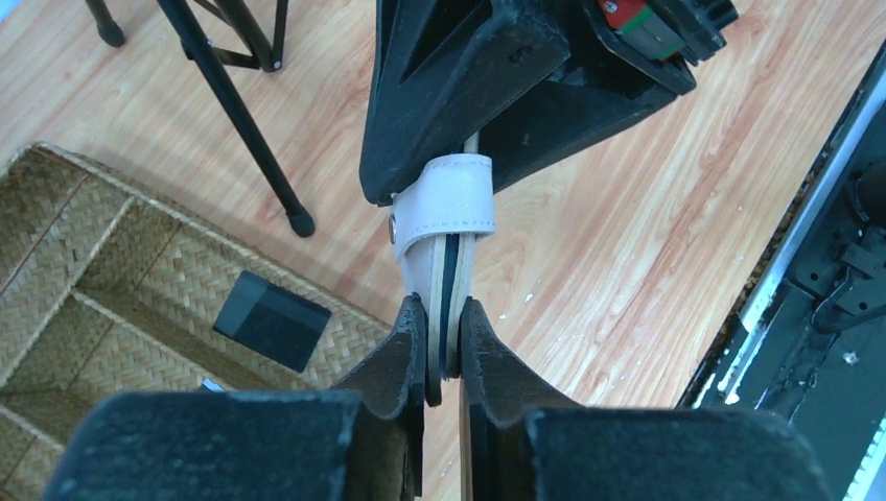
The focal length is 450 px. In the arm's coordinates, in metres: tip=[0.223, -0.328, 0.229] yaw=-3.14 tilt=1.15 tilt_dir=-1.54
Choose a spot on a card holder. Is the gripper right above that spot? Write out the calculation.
Card holder: at (451, 209)
Going straight down, the gripper lands at: (447, 307)
Error right in the image ≈ 0.004 m
Error up in the image ≈ 0.021 m
Image right, in the arm's axes = (cos(yaw), sin(yaw)) = (cos(-3.14), sin(-3.14)) = (-1.000, -0.002)
Image up, in the arm's axes = (-sin(yaw), cos(yaw)) = (0.002, -1.000)
Move = error right × image right + error up × image up = 0.004 × (-1.000, -0.002) + 0.021 × (0.002, -1.000) = (-0.004, -0.021) m
New position = tip + move = (0.223, -0.328) + (-0.004, -0.021) = (0.219, -0.349) m
Distance to move = √((-0.004)² + (-0.021)²) = 0.021 m
Lined up (within 0.02 m)? 0.021 ≥ 0.02, so no
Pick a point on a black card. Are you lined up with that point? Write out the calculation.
Black card: at (270, 320)
Going straight down, the gripper lands at: (447, 307)
Error right in the image ≈ -0.158 m
Error up in the image ≈ 0.019 m (measured parallel to the ground, though from here the point appears below the landing spot)
Image right, in the arm's axes = (cos(yaw), sin(yaw)) = (cos(-3.14), sin(-3.14)) = (-1.000, -0.002)
Image up, in the arm's axes = (-sin(yaw), cos(yaw)) = (0.002, -1.000)
Move = error right × image right + error up × image up = -0.158 × (-1.000, -0.002) + 0.019 × (0.002, -1.000) = (0.158, -0.019) m
New position = tip + move = (0.223, -0.328) + (0.158, -0.019) = (0.381, -0.347) m
Distance to move = √(0.158² + (-0.019)²) = 0.159 m
Lined up (within 0.02 m)? 0.159 ≥ 0.02, so no
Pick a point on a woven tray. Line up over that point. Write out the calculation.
Woven tray: at (63, 240)
Going straight down, the gripper lands at: (447, 307)
Error right in the image ≈ -0.345 m
Error up in the image ≈ 0.086 m
Image right, in the arm's axes = (cos(yaw), sin(yaw)) = (cos(-3.14), sin(-3.14)) = (-1.000, -0.002)
Image up, in the arm's axes = (-sin(yaw), cos(yaw)) = (0.002, -1.000)
Move = error right × image right + error up × image up = -0.345 × (-1.000, -0.002) + 0.086 × (0.002, -1.000) = (0.345, -0.085) m
New position = tip + move = (0.223, -0.328) + (0.345, -0.085) = (0.568, -0.413) m
Distance to move = √(0.345² + (-0.085)²) = 0.355 m
Lined up before moving (within 0.02 m)? 0.355 ≥ 0.02, so no
